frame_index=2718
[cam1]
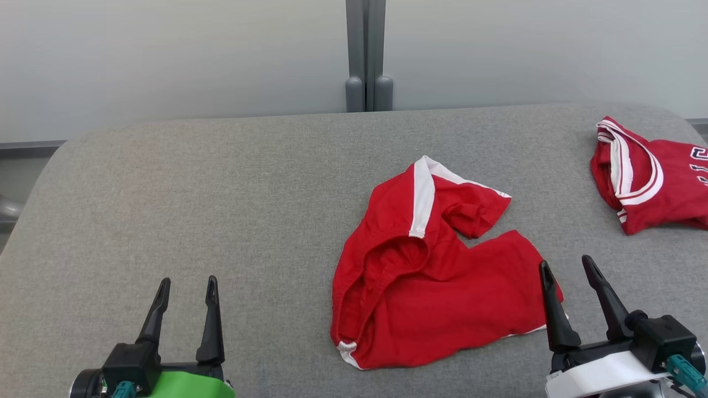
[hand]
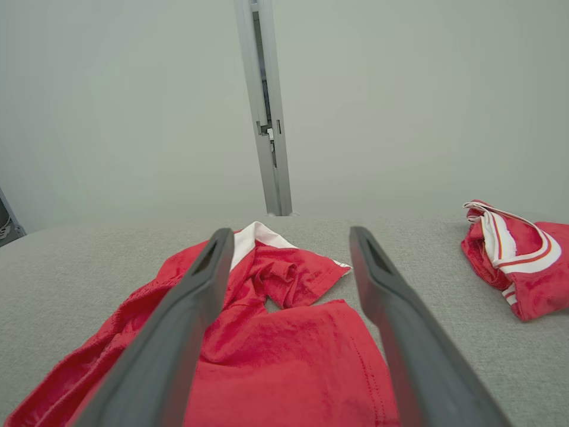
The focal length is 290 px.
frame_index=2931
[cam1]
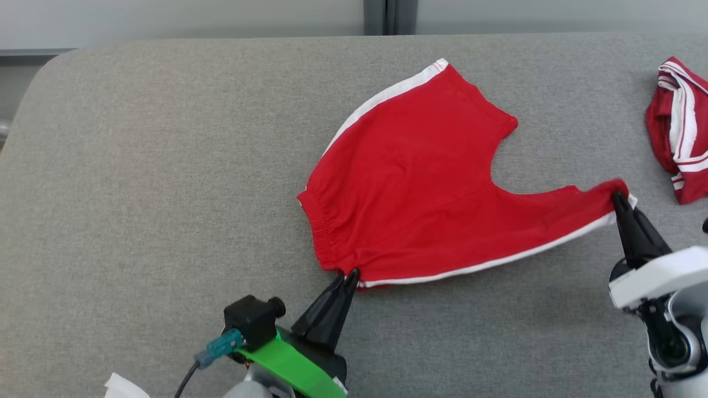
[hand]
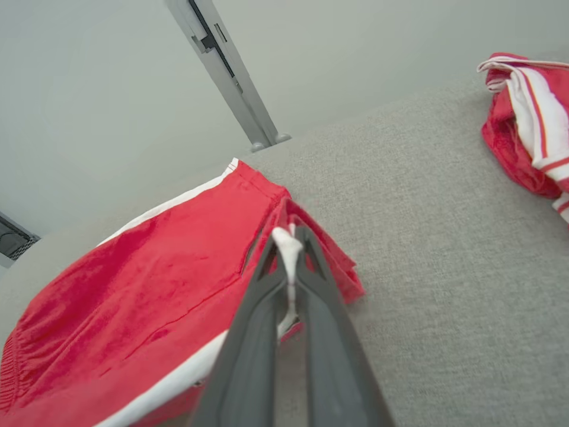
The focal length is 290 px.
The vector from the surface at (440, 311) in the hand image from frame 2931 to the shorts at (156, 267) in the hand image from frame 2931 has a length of 25 cm.
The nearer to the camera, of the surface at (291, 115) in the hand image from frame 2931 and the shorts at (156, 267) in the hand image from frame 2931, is the shorts at (156, 267) in the hand image from frame 2931.
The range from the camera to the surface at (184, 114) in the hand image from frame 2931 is 71 cm.
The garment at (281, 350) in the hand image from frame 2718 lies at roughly 25 cm from the camera.
